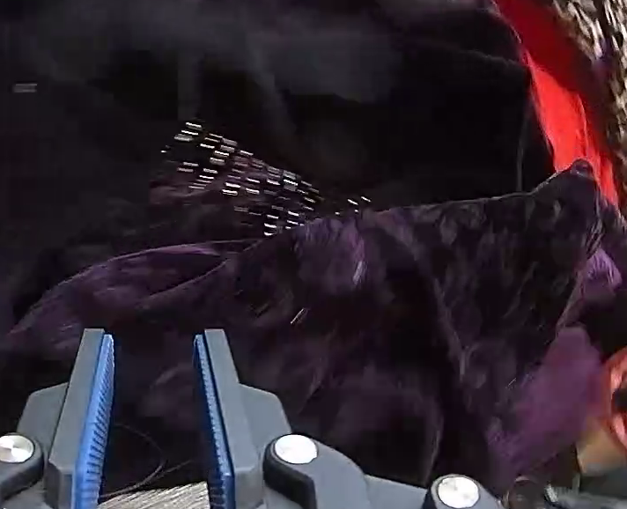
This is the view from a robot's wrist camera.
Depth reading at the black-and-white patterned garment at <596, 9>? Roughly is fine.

approx. 12 in

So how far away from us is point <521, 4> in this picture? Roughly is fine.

approx. 12 in

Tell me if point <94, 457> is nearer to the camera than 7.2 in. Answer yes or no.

yes

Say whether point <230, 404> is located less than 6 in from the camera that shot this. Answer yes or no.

yes

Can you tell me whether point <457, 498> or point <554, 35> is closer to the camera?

point <457, 498>

